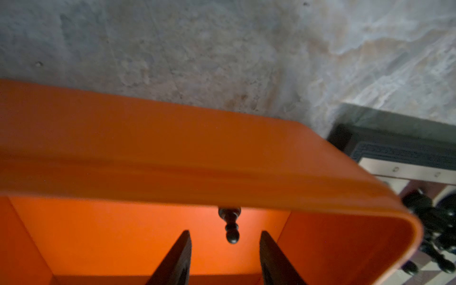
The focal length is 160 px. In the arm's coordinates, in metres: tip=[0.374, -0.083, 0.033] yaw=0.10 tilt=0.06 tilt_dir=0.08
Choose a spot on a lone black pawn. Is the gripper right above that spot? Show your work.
Lone black pawn: pixel (232, 226)
Going straight down, the gripper lands at: (223, 234)
Gap right in the image: about 0.005 m
Gap up in the image: about 0.001 m
Image right, in the arm's axes = (cos(yaw), sin(yaw)) = (cos(0.10), sin(0.10)) = (0.995, 0.100)
Image up, in the arm's axes = (-sin(yaw), cos(yaw)) = (-0.100, 0.995)
Move = gap right * image right + gap up * image up = 0.005 * (0.995, 0.100) + 0.001 * (-0.100, 0.995) = (0.005, 0.001) m
New position = tip + move = (0.374, -0.083) + (0.005, 0.001) = (0.379, -0.082) m
Length of the move = sqrt(0.005^2 + 0.001^2) = 0.005 m
Lined up (within 0.02 m)? 0.005 < 0.02, so yes
